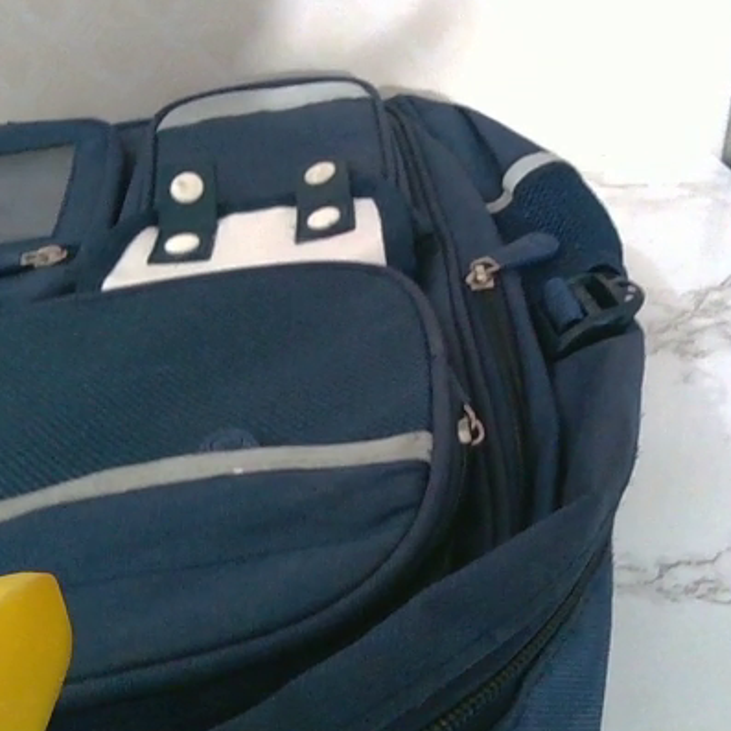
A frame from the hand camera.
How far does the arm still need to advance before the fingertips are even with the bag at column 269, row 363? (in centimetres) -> about 12.0 cm
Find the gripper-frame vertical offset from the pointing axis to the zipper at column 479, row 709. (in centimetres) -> down: 3.9 cm
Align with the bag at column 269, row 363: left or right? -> left
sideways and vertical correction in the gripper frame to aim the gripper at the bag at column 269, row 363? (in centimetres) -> left: 4.6 cm and down: 2.4 cm
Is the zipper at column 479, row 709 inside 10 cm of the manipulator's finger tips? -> yes
